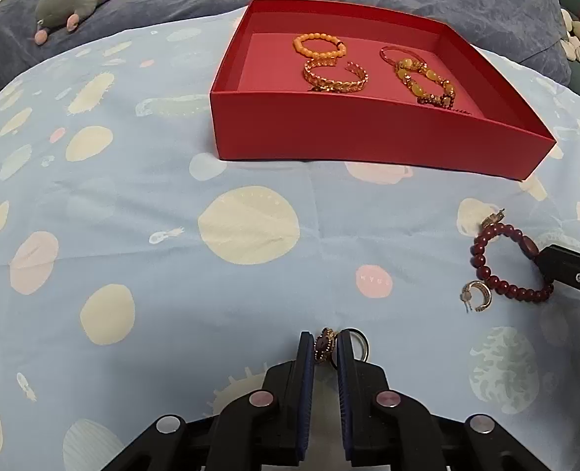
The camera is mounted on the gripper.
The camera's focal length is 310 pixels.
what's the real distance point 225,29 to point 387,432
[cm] That's roughly 42.7 centimeters.
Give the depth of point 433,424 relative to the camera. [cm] Somewhere near 6.0 centimeters.
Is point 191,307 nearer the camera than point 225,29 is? yep
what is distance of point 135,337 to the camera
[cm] Looks like 12.7 centimeters.
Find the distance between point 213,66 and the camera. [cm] About 26.1 centimeters from the camera.
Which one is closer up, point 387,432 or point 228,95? The nearer one is point 387,432.
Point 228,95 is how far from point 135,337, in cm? Somewhere around 12.7 centimeters.
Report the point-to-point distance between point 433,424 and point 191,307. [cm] Estimated: 11.3 centimeters.
